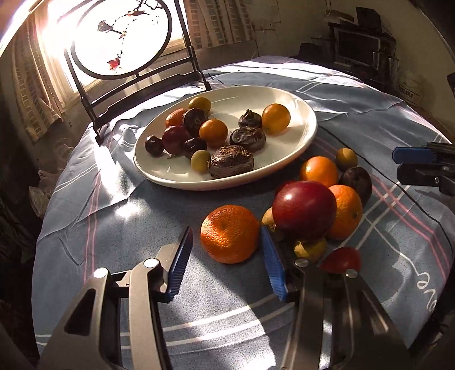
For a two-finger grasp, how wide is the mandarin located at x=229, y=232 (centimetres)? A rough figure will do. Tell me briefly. For the mandarin located at x=229, y=232, the width is 4 cm.
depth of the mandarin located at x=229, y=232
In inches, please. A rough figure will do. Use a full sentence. The mandarin located at x=229, y=232 has a depth from the camera of 4 in.
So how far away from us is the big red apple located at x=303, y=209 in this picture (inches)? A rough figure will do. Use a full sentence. The range from the camera to the big red apple located at x=303, y=209 is 4 in.
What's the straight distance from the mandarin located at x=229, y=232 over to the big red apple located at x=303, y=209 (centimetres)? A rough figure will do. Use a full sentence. Measured in 3D, the distance from the mandarin located at x=229, y=232 to the big red apple located at x=303, y=209 is 5 cm.
